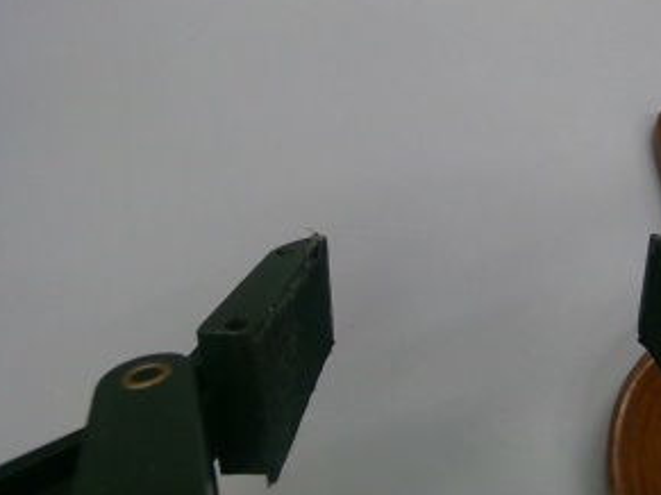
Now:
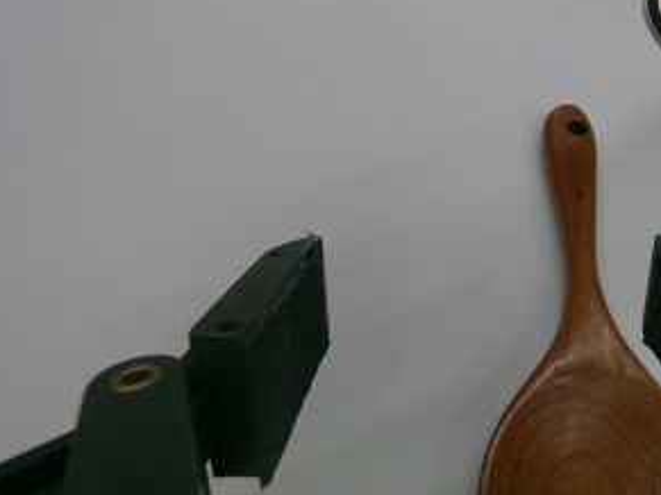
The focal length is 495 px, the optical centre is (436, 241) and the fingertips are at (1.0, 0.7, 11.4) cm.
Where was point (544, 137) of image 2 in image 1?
[657, 132]
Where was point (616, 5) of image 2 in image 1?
out of view
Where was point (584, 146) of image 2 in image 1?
out of view
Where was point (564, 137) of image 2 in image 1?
out of view
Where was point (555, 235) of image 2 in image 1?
out of view
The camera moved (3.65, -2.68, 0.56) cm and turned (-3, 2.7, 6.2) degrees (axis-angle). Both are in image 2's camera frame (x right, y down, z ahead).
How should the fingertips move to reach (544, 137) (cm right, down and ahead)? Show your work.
Same point in image 1: (657, 132)
Lens distortion: small
Corrected for the turn = (657, 132) rotated by (3, -2.7, -6.2) degrees = (618, 85)
Parallax in x = 618 - 544 = 74 px
Pixels from centre = 618 - 436 = 182 px
Depth = (focal length * move right - pixels from centre * move ahead) / parallax = (495 * 3.65 - 182 * 0.56) / 74 = (1806.75 - 101.92) / 74 = 1704.83 / 74 = 23.0 cm
Right of the camera = (x - centre x) * depth / focal length = (544 - 436) * 23.0 / 495 = 5.0 cm
Down from the camera = (y - centre y) * depth / focal length = (137 - 241) * 23.0 / 495 = -4.8 cm
Offset = (right, down, depth) - fingertips = (5.0, -4.8, 23.0) - (1.0, 0.7, 11.4) = (4.0, -5.5, 11.6) cm
Between the fingers? no
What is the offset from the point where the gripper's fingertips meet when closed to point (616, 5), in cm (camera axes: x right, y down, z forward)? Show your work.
Same point in image 1: out of view, so can't triangulate
Depth ~ 29.4 cm
Right of the camera = (x - centre x) * depth / focal length = (616 - 436) * 29.4 / 495 = 10.7 cm
Down from the camera = (y - centre y) * depth / focal length = (5 - 241) * 29.4 / 495 = -14.0 cm
Offset = (right, down, depth) - fingertips = (10.7, -14.0, 29.4) - (1.0, 0.7, 11.4) = (9.7, -14.7, 18.0) cm
Between the fingers? no
